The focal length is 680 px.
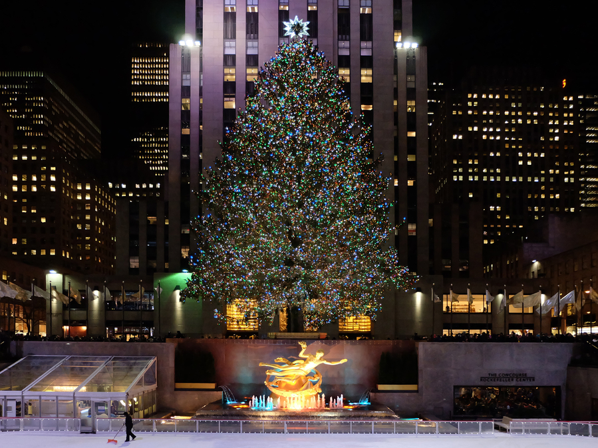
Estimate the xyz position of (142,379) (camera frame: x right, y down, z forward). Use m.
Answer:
(-8.26, 8.17, 35.54)

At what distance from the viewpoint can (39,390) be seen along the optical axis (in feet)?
109

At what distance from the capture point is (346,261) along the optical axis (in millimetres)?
40121

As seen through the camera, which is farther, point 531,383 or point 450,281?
point 450,281

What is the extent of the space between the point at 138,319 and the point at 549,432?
57.2 m

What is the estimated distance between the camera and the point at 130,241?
2983 inches

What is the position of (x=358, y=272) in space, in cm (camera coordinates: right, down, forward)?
(359, 296, 4093)

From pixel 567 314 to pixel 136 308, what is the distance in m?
48.7

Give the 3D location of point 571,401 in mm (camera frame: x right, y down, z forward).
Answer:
(15224, 9919, 37759)

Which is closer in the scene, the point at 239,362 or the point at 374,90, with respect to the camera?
the point at 239,362

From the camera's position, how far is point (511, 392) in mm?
38451

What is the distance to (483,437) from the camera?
2579 cm

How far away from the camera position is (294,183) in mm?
40782

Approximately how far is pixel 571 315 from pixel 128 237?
50858 mm

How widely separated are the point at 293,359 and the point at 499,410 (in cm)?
1178

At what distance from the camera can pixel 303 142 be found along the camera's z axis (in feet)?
137

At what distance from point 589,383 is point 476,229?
38.7 meters

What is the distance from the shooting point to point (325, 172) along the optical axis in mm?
40748

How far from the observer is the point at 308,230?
39.7 m

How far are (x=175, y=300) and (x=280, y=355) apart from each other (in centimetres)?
2911

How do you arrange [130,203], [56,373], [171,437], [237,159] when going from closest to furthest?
1. [171,437]
2. [56,373]
3. [237,159]
4. [130,203]

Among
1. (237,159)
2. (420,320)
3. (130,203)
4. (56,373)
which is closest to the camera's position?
(56,373)

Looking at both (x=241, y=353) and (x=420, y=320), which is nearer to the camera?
(x=241, y=353)
